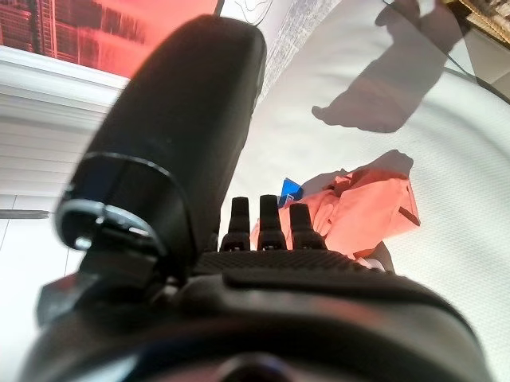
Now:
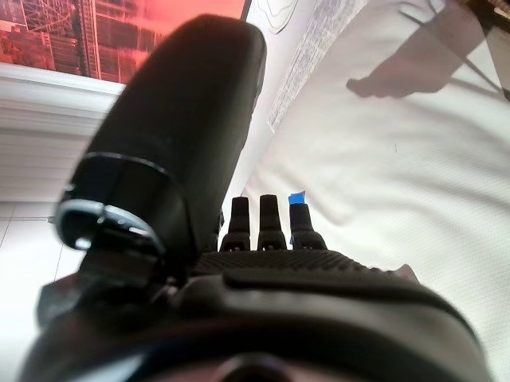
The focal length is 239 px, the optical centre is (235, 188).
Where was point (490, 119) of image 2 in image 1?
[473, 113]
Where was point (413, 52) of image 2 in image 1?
[396, 43]
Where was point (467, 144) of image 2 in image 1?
[452, 137]
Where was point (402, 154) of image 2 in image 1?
[387, 146]
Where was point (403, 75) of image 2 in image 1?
[387, 65]
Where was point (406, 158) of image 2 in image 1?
[391, 150]
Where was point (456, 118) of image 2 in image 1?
[440, 110]
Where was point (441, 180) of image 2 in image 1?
[427, 173]
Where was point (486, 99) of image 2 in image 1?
[468, 94]
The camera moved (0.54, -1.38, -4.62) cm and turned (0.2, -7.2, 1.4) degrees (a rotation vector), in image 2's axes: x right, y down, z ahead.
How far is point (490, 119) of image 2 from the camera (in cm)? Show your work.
Match in image 1: (473, 113)
Lens distortion: small
Corrected for the turn = (473, 113) rotated by (-0.2, 7.2, -1.4) degrees = (539, 96)
Parallax in x = 539 - 490 = 49 px
Pixels from centre = 539 - 235 = 304 px
Depth = (focal length * move right - pixels from centre * move ahead) / parallax = (239 * 0.54 - 304 * (-4.62)) / 49 = (129.06 - (-1404.48)) / 49 = 1533.54 / 49 = 31.3 cm
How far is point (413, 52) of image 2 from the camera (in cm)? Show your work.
Match in image 1: (396, 43)
Lens distortion: small
Corrected for the turn = (396, 43) rotated by (-0.2, 7.2, -1.4) degrees = (439, 25)
Parallax in y = 25 - 52 = -27 px
Pixels from centre = 25 - 188 = -163 px
Depth = (focal length * move down - pixels from centre * move ahead) / parallax = (239 * (-1.38) - (-163) * (-4.62)) / (-27) = (-329.82 - 753.06) / (-27) = -1082.88 / (-27) = 40.1 cm
